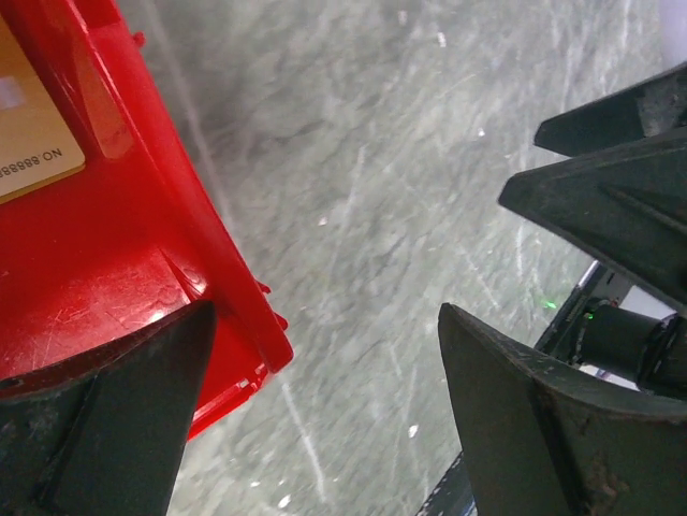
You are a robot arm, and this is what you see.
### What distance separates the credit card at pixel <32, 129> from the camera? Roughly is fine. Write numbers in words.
fourteen centimetres

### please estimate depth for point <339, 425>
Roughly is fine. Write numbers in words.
twenty-seven centimetres

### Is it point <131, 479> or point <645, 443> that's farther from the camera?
point <131, 479>

